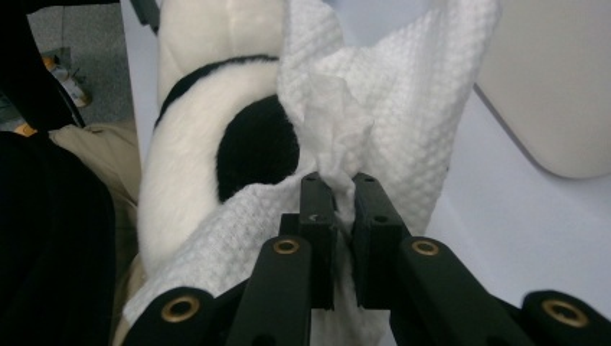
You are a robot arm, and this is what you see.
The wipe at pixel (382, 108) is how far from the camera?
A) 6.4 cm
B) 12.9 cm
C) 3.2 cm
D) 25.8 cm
B
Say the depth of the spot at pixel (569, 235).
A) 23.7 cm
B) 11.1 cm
A
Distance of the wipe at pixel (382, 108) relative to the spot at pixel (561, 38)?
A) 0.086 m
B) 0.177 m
B
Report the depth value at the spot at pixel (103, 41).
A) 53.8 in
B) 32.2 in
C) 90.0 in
A
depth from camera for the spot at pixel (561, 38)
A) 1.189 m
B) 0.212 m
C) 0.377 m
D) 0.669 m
B
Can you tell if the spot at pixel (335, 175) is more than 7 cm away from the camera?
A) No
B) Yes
B
